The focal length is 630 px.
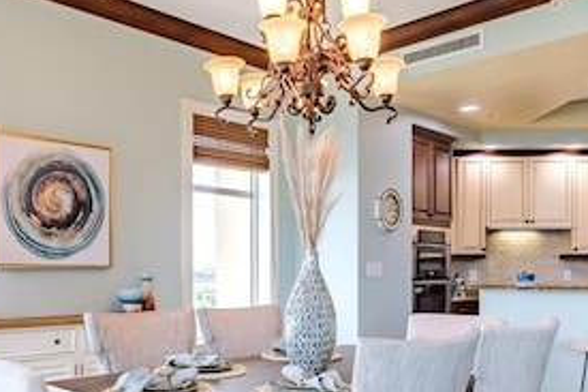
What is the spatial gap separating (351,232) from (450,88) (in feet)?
4.46

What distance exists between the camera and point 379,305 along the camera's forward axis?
5.29m

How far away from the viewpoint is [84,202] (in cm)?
395

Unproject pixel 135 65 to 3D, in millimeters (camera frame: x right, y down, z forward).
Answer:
(-1107, -884, 4404)

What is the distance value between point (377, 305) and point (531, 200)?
2628 millimetres

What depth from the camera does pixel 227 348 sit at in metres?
2.95

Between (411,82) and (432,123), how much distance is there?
135 cm

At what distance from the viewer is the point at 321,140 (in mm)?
2299

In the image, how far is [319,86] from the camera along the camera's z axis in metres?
2.70

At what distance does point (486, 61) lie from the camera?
4.60m

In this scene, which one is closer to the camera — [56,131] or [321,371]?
[321,371]

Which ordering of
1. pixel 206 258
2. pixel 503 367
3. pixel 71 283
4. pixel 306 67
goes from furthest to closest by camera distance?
pixel 206 258 > pixel 71 283 > pixel 306 67 > pixel 503 367

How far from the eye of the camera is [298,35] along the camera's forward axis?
246 cm

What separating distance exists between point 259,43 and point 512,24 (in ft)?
5.90

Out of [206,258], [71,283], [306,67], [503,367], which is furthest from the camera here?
[206,258]

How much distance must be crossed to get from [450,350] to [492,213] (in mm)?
5492

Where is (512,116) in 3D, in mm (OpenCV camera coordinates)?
(2038, -714, 6273)

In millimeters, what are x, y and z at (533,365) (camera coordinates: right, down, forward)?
(814, 586, 2168)

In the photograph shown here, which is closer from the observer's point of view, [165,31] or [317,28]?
[317,28]

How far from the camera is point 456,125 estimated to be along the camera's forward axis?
6.75 m

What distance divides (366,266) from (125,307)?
2077 mm

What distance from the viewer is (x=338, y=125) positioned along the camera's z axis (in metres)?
5.34

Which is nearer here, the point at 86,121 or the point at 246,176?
the point at 86,121
